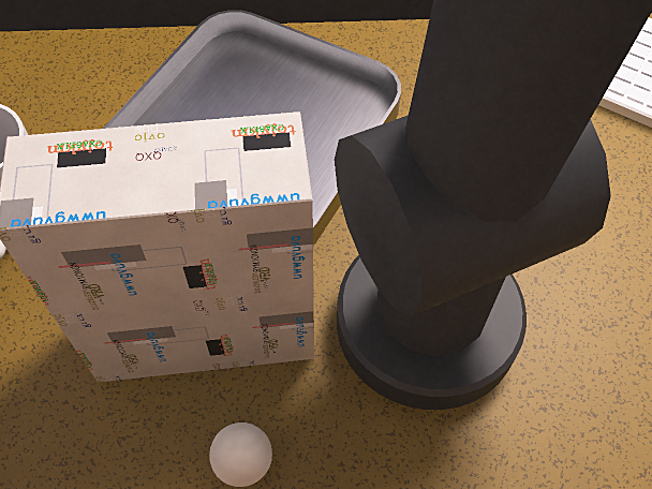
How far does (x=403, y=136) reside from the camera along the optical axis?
38.4 cm

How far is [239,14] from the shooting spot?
73.2 centimetres

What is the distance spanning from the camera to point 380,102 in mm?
700

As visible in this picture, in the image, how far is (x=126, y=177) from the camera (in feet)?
1.287

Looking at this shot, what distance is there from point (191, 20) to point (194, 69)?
0.978 ft

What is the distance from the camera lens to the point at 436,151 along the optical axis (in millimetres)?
348

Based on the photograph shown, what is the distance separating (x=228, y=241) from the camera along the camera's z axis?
409mm

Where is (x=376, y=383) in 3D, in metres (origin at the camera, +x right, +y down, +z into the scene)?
(0.037, 0.101, 0.529)

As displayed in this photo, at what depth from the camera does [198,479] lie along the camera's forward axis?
0.510 metres

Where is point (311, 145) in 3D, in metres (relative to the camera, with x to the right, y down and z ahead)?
(-0.013, -0.090, 0.671)

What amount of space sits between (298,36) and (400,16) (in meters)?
0.326

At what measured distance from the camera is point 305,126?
683mm
